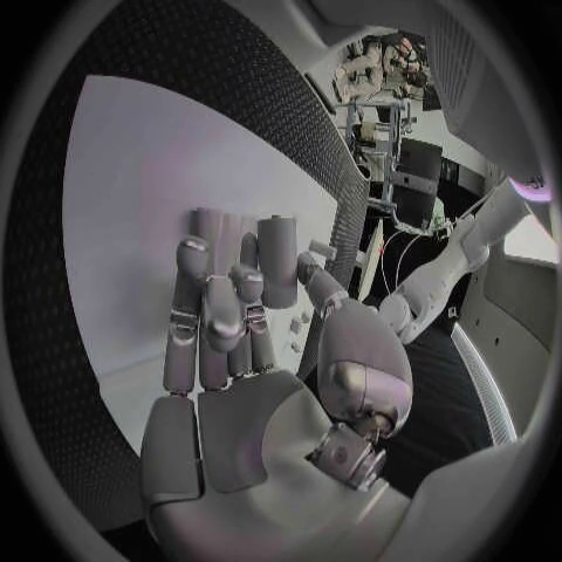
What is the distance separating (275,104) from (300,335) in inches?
13.36

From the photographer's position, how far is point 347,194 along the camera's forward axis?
1.173ft

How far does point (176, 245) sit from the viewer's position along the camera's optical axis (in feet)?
0.344

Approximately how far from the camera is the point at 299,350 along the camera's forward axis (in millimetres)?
292

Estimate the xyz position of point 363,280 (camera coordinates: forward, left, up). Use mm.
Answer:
(1142, -686, -1)

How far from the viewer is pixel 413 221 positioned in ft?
2.848

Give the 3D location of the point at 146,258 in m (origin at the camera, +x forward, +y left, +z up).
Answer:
(0.089, 0.093, 0.013)

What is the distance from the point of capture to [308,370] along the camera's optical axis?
0.521 meters

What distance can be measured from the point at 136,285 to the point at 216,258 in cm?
6.6

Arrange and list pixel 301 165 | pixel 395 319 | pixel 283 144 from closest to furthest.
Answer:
pixel 283 144, pixel 301 165, pixel 395 319

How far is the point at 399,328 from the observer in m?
0.293

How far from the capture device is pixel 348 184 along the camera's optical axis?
349 mm

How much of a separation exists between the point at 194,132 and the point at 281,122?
0.345 feet

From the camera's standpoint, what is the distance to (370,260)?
1186 mm

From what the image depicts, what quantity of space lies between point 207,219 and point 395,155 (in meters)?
1.393

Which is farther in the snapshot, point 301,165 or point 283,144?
point 301,165

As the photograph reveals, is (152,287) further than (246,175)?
No

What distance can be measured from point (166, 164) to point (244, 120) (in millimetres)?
78

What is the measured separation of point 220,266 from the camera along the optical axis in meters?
0.129

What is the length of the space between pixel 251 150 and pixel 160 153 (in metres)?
0.082

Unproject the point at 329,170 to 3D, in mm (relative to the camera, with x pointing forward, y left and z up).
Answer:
(259, -98, 166)

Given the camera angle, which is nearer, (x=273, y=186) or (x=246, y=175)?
(x=246, y=175)

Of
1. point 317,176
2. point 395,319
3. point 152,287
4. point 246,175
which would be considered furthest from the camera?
point 395,319
